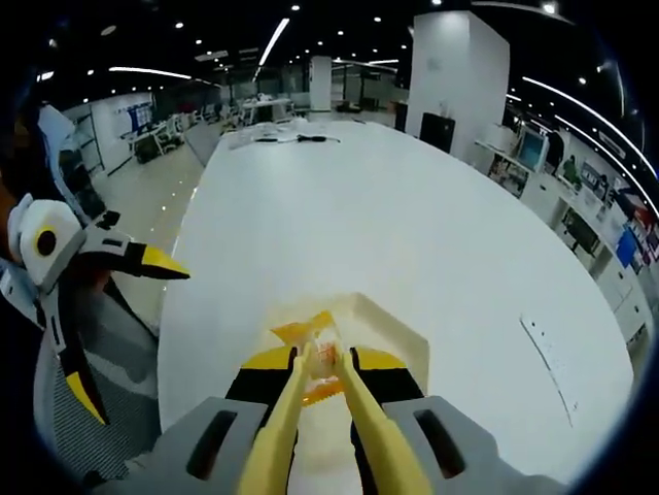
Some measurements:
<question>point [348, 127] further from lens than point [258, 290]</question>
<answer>yes</answer>
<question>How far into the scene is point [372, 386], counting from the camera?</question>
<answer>about 6.9 cm</answer>
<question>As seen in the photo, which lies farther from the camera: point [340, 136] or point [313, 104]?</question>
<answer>point [313, 104]</answer>
